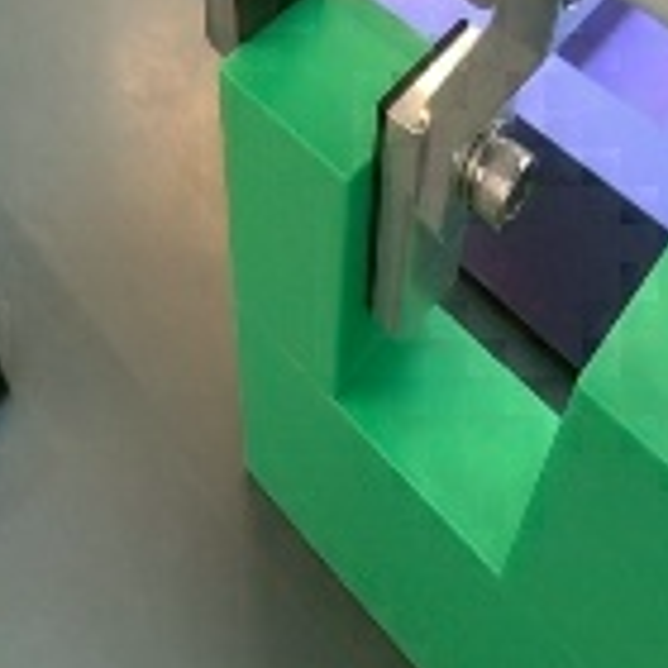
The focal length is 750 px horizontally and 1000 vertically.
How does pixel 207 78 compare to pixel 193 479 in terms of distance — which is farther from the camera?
pixel 207 78

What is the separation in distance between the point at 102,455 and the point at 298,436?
0.060 meters

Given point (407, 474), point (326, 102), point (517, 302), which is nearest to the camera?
point (326, 102)

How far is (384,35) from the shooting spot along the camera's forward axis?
0.461ft

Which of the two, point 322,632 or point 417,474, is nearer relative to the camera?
point 417,474

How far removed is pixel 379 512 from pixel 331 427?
0.73 inches

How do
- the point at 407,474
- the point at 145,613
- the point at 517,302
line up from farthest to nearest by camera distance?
1. the point at 517,302
2. the point at 145,613
3. the point at 407,474

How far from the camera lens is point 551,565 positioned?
13.0 cm

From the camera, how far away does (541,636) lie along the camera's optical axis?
143 millimetres

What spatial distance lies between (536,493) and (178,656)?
98 mm

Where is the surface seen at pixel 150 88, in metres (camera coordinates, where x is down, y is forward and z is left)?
(-0.067, 0.272, 0.067)

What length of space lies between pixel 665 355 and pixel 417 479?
0.057 metres

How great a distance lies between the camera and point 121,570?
18.8cm

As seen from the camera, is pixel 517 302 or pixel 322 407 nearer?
pixel 322 407

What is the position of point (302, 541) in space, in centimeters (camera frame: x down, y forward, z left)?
(4.1, 19.4, 0.8)

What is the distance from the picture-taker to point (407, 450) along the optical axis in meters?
0.156

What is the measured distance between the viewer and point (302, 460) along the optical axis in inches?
7.26

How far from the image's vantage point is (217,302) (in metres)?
0.229

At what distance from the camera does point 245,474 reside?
20.3 cm

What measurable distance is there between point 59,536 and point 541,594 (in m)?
0.123

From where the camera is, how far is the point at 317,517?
0.191 metres

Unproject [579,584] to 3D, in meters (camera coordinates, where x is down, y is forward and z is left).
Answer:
(0.032, 0.126, -0.042)

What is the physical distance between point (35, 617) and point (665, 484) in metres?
0.148
